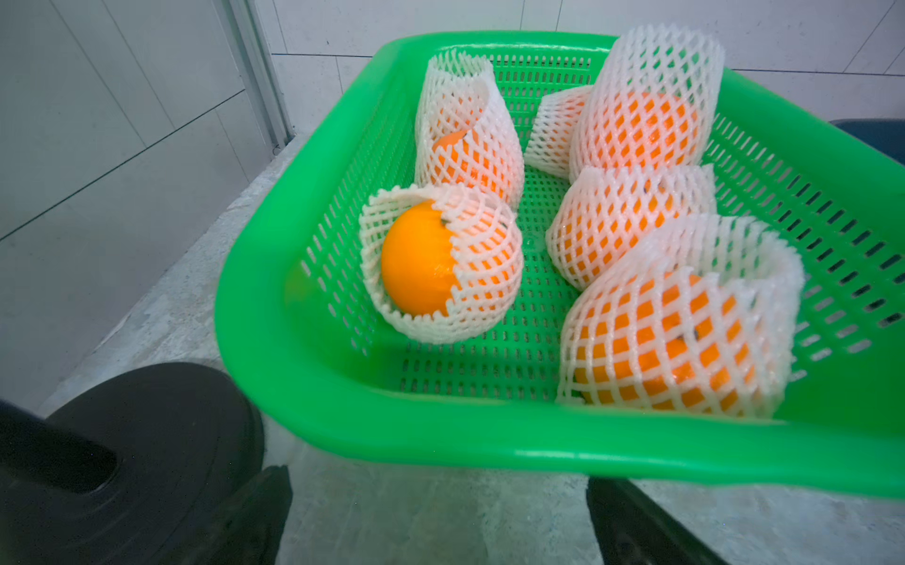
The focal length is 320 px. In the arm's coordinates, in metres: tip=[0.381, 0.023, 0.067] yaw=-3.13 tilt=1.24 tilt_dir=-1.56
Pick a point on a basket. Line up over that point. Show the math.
Basket: at (382, 397)
Going straight down, the gripper lands at: (442, 471)
Offset right in the image ≈ -0.014 m
Offset up in the image ≈ 0.005 m
Image right, in the arm's axes = (cos(yaw), sin(yaw)) = (cos(-3.13), sin(-3.13)) = (-1.000, -0.012)
Image up, in the arm's axes = (-sin(yaw), cos(yaw)) = (0.012, -1.000)
Move = offset right × image right + offset up × image up = -0.014 × (-1.000, -0.012) + 0.005 × (0.012, -1.000) = (0.014, -0.005) m
Target = tip + move = (0.381, 0.023) + (0.014, -0.005) = (0.395, 0.018) m
Distance to move = √(0.014² + (-0.005)²) = 0.015 m
Already lined up (within 0.02 m)? 0.015 < 0.02, so yes
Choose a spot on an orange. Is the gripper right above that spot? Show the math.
Orange: at (677, 146)
Going straight down, the gripper lands at: (442, 471)
Offset right in the image ≈ 0.147 m
Offset up in the image ≈ 0.169 m
Image right, in the arm's axes = (cos(yaw), sin(yaw)) = (cos(-3.13), sin(-3.13)) = (-1.000, -0.012)
Image up, in the arm's axes = (-sin(yaw), cos(yaw)) = (0.012, -1.000)
Move = offset right × image right + offset up × image up = 0.147 × (-1.000, -0.012) + 0.169 × (0.012, -1.000) = (-0.145, -0.171) m
Target = tip + move = (0.381, 0.023) + (-0.145, -0.171) = (0.236, -0.148) m
Distance to move = √((-0.145)² + (-0.171)²) = 0.224 m
Lined up (within 0.02 m)? 0.224 ≥ 0.02, so no
